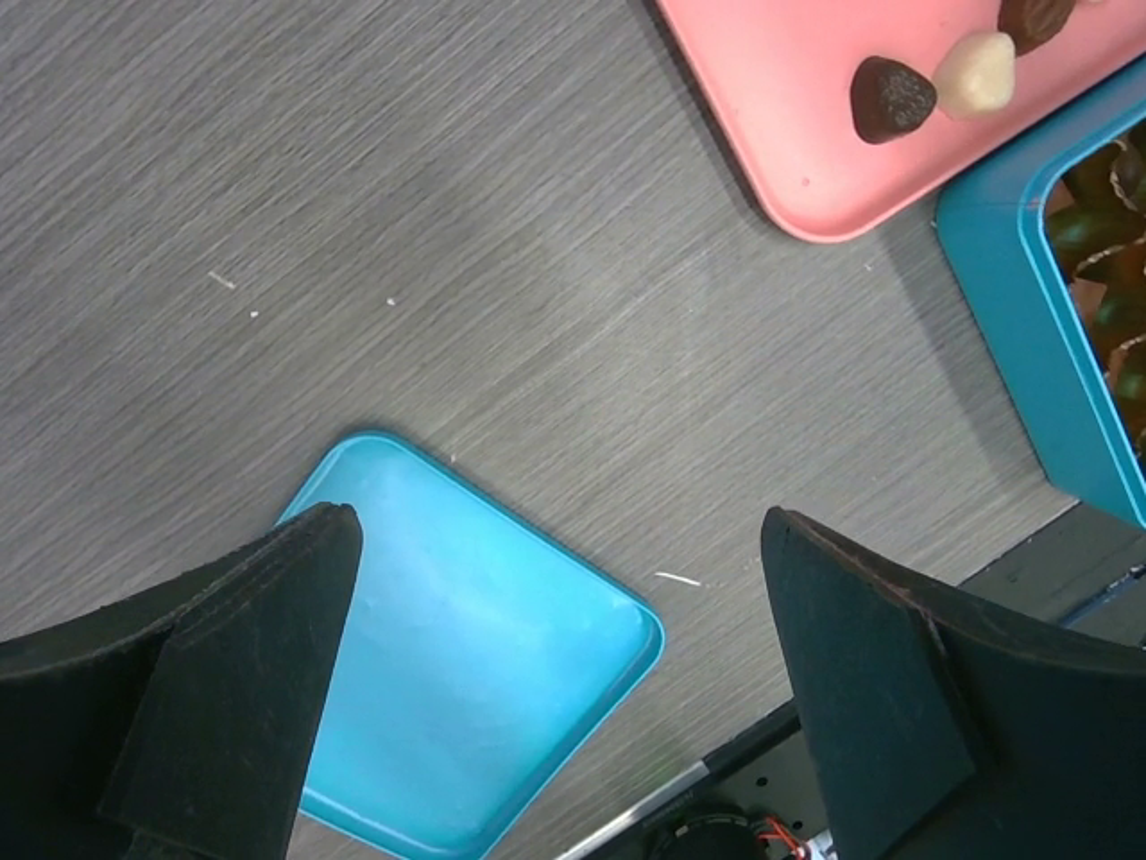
> After a horizontal flip of this frame, like a selfie preview, where would the pink tray at (774, 61) appear: left or right?
left
> Poking the pink tray at (774, 61) so it moves away from the image's vertical centre line: right or left side?
left
